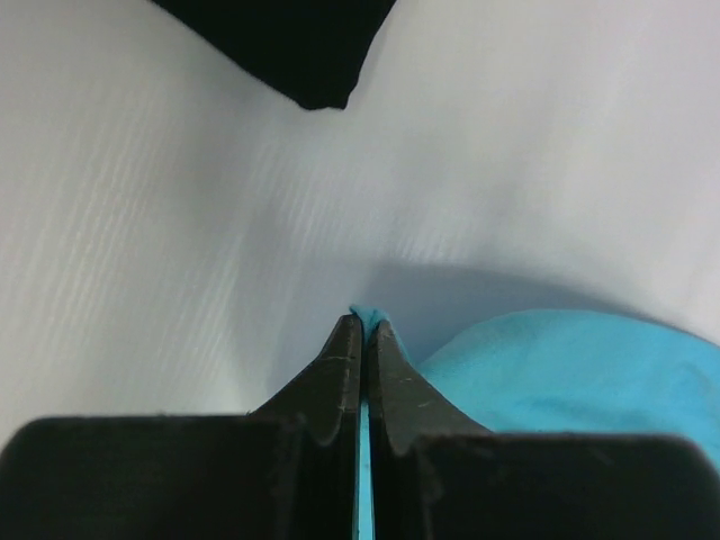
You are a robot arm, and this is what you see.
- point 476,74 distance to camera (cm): 21.1
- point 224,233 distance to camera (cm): 20.3
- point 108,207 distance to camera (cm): 19.1
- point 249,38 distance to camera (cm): 16.9
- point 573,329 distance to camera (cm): 25.0
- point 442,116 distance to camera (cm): 21.2
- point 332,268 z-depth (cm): 21.7
